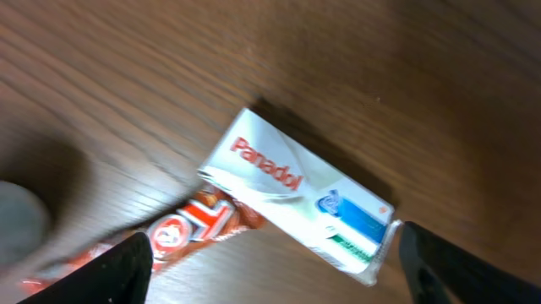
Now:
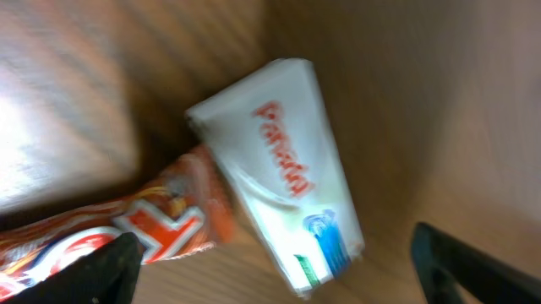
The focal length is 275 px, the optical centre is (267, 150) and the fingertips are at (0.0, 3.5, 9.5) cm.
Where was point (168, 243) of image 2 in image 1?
[211, 225]
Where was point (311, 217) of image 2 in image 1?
[321, 200]
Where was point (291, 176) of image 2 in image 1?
[280, 177]
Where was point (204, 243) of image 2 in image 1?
[238, 226]
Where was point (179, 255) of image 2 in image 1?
[223, 235]
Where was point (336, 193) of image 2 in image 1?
[331, 176]
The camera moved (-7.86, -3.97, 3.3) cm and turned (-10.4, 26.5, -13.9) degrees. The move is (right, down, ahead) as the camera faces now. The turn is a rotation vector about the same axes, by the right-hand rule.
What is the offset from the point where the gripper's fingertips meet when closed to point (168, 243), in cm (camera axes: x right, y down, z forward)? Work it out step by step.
In image 1: (211, 225)
Lens distortion: small
With the camera's turn undone = (211, 225) rotated by (10.4, -26.5, 13.9) degrees = (42, 148)
Shift in x = 42 - 168 = -126 px
Pixels from centre = 42 - 267 = -225 px
Depth = (focal length · move right - pixels from centre · move ahead) / shift = (275 · (-7.86) - (-225) · 3.3) / (-126) = (-2161.5 - (-742.5)) / (-126) = -1419 / (-126) = 11.3 cm
Right of the camera = (x - centre x) · depth / focal length = (168 - 267) · 11.3 / 275 = -4.1 cm
Down from the camera = (y - centre y) · depth / focal length = (243 - 150) · 11.3 / 275 = 3.8 cm
From the fingertips = (right, down, depth) - fingertips = (-4.1, 3.8, 11.3) - (0.0, 3.5, 9.5) = (-4.1, 0.3, 1.8) cm
Between the fingers? maybe
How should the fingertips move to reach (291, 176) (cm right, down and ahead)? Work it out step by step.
In image 1: (280, 177)
Lens distortion: small
With the camera's turn undone = (280, 177) rotated by (10.4, -26.5, 13.9) degrees = (145, 113)
Shift in x = 145 - 291 = -146 px
Pixels from centre = 145 - 267 = -122 px
Depth = (focal length · move right - pixels from centre · move ahead) / shift = (275 · (-7.86) - (-122) · 3.3) / (-146) = (-2161.5 - (-402.6)) / (-146) = -1758.9 / (-146) = 12.0 cm
Right of the camera = (x - centre x) · depth / focal length = (291 - 267) · 12.0 / 275 = 1.0 cm
Down from the camera = (y - centre y) · depth / focal length = (176 - 150) · 12.0 / 275 = 1.1 cm
From the fingertips = (right, down, depth) - fingertips = (1.0, 1.1, 12.0) - (0.0, 3.5, 9.5) = (1.0, -2.4, 2.5) cm
Between the fingers? no
